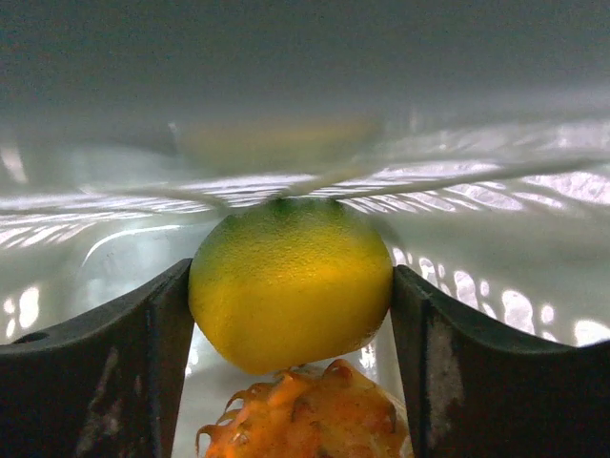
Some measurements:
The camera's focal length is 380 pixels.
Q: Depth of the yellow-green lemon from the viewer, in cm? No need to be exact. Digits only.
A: 12
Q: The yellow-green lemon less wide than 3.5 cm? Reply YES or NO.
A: NO
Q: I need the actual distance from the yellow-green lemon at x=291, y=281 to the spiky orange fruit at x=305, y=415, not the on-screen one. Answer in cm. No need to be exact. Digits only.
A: 5
